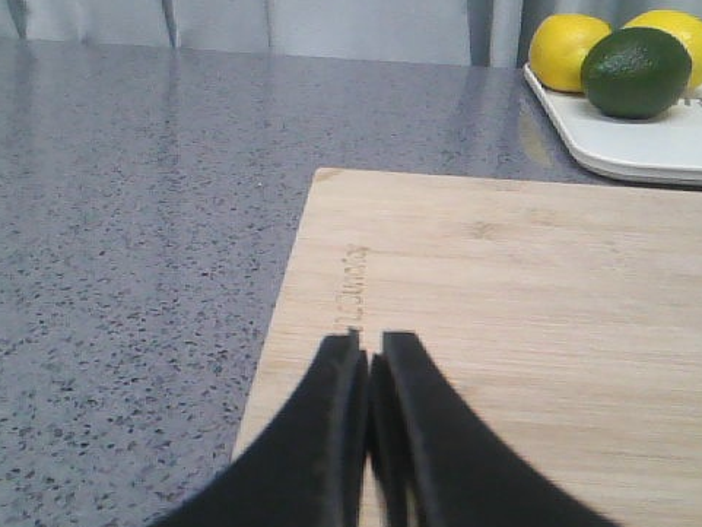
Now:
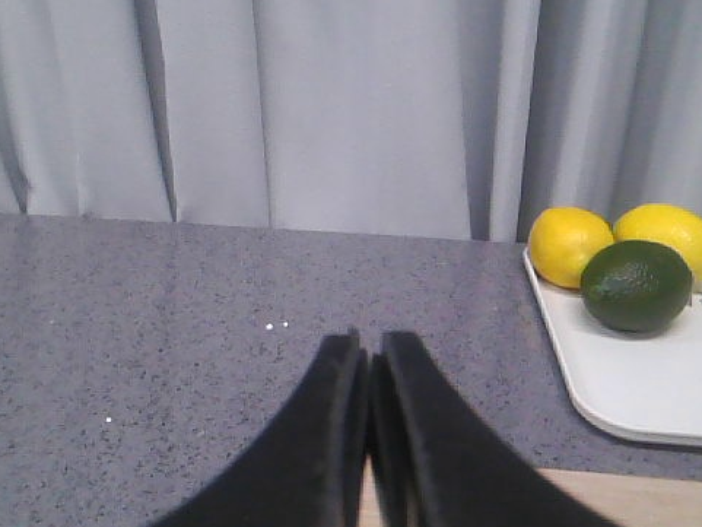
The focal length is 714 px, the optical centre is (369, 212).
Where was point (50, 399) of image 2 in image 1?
[60, 148]
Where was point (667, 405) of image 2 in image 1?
[665, 159]
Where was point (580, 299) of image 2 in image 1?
[582, 99]
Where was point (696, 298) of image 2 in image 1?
[694, 101]
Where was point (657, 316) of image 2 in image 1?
[656, 96]
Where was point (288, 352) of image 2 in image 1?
[292, 127]
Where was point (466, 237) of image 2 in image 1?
[466, 62]
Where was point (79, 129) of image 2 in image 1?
out of view
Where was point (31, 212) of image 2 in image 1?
[29, 36]
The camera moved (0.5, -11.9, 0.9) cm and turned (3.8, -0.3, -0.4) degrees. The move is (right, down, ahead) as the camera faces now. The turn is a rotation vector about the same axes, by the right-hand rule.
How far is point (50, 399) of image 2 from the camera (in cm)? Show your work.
Match in image 1: (60, 148)
Lens distortion: small
Corrected for the turn = (60, 148) rotated by (-3.8, 0.3, 0.4) degrees = (66, 193)
Shift in y = 193 - 399 = -206 px
Pixels from centre = 193 - 212 = -19 px
Depth = (focal length * move down - pixels from centre * move ahead) / shift = (714 * (-11.9) - (-19) * 0.9) / (-206) = (-8496.6 - (-17.1)) / (-206) = -8479.5 / (-206) = 41.2 cm
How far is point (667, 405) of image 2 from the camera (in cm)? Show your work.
Match in image 1: (665, 159)
Lens distortion: small
Corrected for the turn = (665, 159) rotated by (-3.8, 0.3, 0.4) degrees = (669, 208)
Shift in y = 208 - 405 = -197 px
Pixels from centre = 208 - 212 = -4 px
Depth = (focal length * move down - pixels from centre * move ahead) / shift = (714 * (-11.9) - (-4) * 0.9) / (-197) = (-8496.6 - (-3.6)) / (-197) = -8493 / (-197) = 43.1 cm
